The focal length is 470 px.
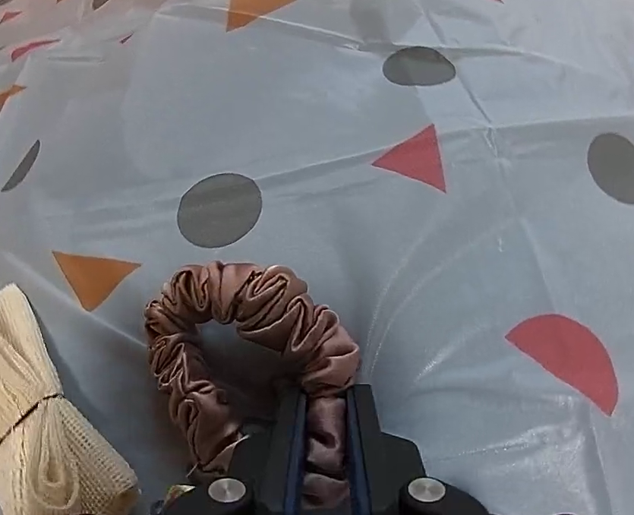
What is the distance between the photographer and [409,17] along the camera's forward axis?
19.7 centimetres

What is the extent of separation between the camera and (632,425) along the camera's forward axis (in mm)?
106

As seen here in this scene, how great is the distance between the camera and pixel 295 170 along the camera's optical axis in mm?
164

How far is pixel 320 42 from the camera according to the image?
0.626ft

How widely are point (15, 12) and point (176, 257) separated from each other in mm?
390

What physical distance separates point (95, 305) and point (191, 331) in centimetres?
4.6

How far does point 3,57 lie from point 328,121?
0.258 meters

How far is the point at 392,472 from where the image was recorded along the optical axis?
84mm

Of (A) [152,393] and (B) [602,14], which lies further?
(B) [602,14]

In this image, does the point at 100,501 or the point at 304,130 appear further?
the point at 304,130

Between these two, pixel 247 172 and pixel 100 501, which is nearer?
pixel 100 501

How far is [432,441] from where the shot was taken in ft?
0.375

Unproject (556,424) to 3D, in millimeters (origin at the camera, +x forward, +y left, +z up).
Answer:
(111, -66, -46)

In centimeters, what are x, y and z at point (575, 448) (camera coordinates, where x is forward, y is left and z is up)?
(10.7, -7.1, -5.2)

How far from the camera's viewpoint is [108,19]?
256mm

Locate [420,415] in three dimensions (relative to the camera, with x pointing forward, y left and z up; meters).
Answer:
(0.118, -0.028, -0.042)

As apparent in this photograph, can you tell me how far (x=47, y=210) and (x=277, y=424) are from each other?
135 millimetres

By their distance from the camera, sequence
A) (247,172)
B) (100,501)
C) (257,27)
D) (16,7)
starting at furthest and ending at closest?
1. (16,7)
2. (257,27)
3. (247,172)
4. (100,501)

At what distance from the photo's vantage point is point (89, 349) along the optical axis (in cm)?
13.9

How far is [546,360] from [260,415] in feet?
0.271

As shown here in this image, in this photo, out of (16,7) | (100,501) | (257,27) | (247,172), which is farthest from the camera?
(16,7)

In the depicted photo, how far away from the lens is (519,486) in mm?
104

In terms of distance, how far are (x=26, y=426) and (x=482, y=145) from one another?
17.2 centimetres
